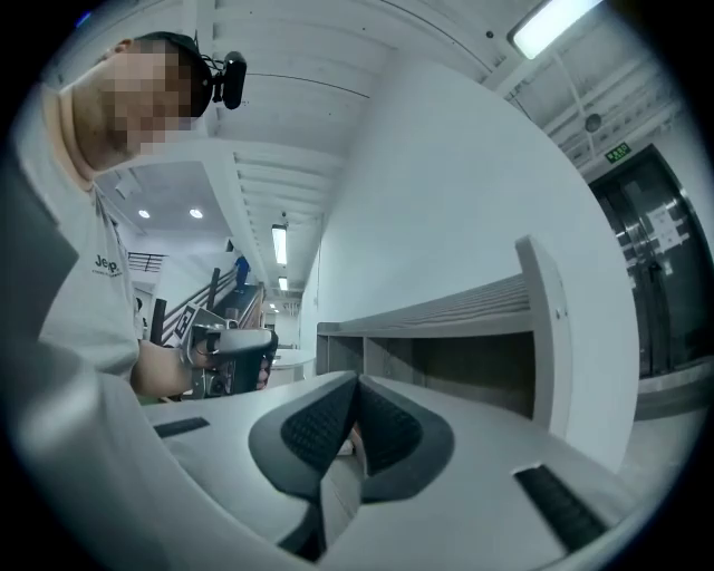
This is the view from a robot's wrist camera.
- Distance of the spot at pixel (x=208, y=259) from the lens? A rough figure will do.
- 3297 millimetres
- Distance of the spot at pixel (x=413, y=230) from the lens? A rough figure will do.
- 402 millimetres
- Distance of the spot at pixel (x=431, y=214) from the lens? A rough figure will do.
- 345 millimetres
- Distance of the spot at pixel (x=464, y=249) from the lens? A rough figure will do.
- 263 millimetres
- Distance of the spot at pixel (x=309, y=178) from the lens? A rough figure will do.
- 1579 millimetres
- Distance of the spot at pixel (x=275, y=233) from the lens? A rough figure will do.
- 1916 millimetres
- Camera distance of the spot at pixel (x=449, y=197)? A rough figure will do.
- 296 millimetres
